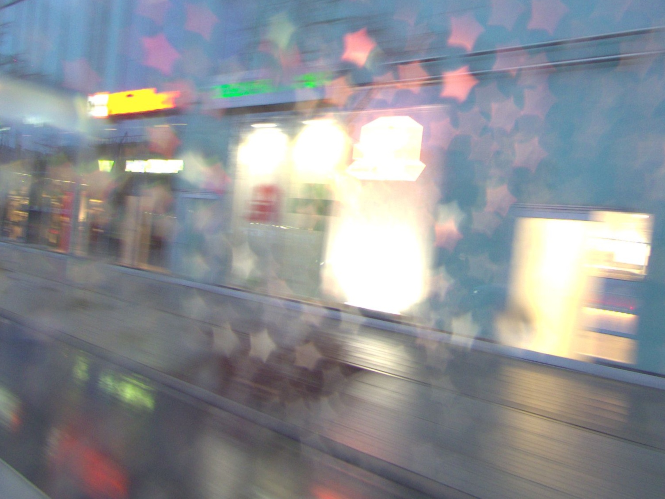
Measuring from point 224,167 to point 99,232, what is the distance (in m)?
6.48

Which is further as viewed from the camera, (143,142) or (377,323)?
(143,142)

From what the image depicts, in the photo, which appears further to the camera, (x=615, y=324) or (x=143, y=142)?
(x=143, y=142)

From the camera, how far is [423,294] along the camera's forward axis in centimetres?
799

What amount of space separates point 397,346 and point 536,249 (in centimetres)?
270

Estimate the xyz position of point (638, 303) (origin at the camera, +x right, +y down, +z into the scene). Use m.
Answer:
(4.39, 0.75, 6.42)

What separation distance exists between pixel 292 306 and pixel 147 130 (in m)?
6.94

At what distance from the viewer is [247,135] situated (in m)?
5.57

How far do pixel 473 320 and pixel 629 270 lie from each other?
234 centimetres

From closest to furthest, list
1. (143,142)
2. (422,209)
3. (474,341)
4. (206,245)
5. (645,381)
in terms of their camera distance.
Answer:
(645,381), (474,341), (422,209), (206,245), (143,142)

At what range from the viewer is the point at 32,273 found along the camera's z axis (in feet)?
34.6

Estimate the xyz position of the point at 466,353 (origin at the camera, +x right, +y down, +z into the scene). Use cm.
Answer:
(225, 169, 739)

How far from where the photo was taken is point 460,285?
7671 mm

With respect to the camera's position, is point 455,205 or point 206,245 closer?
point 455,205

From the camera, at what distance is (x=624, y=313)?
6.48 metres

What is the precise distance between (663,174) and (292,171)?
5316 mm

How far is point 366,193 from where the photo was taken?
8.90m

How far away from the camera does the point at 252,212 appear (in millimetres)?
10373

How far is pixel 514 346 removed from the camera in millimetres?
7180

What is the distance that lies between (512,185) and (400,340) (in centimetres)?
312

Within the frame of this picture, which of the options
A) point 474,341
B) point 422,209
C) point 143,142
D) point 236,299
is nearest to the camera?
point 474,341

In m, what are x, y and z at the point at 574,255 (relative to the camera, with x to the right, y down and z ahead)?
(3.72, 0.08, 6.85)

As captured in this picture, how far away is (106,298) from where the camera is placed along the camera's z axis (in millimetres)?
7562
